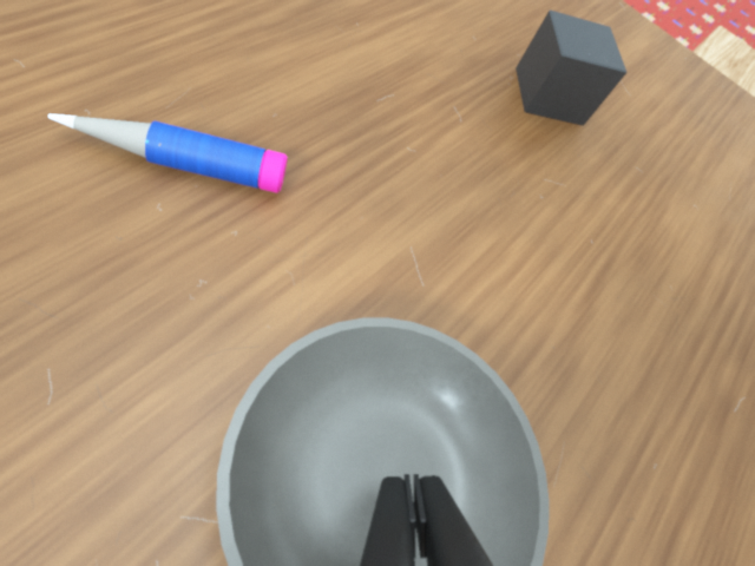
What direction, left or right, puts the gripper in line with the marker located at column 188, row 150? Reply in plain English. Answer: With respect to the fingers, the marker located at column 188, row 150 is located on the left.
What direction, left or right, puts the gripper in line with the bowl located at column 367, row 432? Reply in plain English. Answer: With respect to the fingers, the bowl located at column 367, row 432 is located on the left.
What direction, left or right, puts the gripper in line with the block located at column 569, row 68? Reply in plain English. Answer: With respect to the fingers, the block located at column 569, row 68 is located on the right.
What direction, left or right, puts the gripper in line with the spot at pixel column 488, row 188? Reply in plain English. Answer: With respect to the fingers, the spot at pixel column 488, row 188 is located on the right.
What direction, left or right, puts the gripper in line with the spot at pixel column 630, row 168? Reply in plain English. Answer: With respect to the fingers, the spot at pixel column 630, row 168 is located on the right.
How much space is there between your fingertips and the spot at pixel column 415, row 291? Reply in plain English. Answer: The straight-line distance between the gripper tips and the spot at pixel column 415, row 291 is 7.6 cm.
